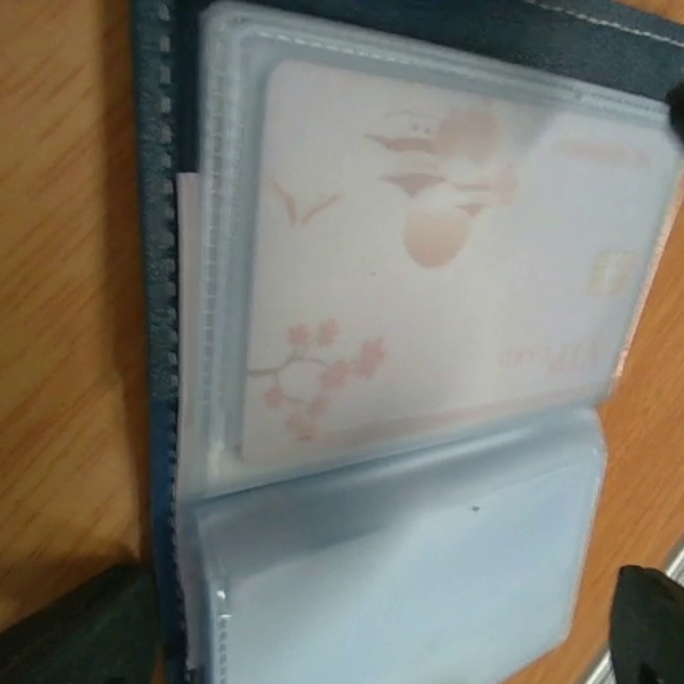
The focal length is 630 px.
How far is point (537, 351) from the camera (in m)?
0.117
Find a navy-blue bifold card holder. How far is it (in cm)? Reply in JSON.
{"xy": [633, 55], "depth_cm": 10.7}
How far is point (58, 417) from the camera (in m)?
0.079
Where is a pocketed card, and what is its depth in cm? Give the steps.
Pixel: (434, 220)
Edge pixels: (420, 444), (448, 51)
Apparent size = √((448 - 420)² + (444 - 51)²) = 394 px
True size ≈ 6.0 cm
Depth = focal length · true size / apparent size = 630 · 6.0 / 394 = 9.6 cm
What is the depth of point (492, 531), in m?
0.123
